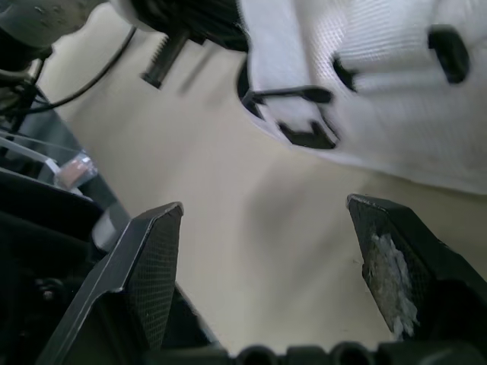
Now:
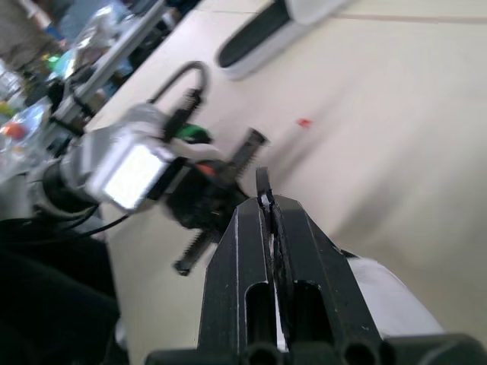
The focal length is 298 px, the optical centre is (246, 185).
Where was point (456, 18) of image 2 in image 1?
out of view
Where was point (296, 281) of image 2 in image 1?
on the gripper
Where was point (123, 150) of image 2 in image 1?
out of view
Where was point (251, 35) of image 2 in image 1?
out of view
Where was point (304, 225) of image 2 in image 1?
on the gripper
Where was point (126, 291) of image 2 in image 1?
[104, 156]
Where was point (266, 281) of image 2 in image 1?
on the gripper
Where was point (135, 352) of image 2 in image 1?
[128, 200]
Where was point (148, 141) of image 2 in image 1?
out of view
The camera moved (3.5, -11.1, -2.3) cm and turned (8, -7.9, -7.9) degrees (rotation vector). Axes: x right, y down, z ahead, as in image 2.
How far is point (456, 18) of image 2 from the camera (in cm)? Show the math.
Match in image 1: out of view, so can't triangulate
Depth by eye: about 23.8 cm
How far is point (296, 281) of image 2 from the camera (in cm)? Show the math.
Match in image 1: it moves with the camera, so can't triangulate
Depth by eye: about 6.3 cm
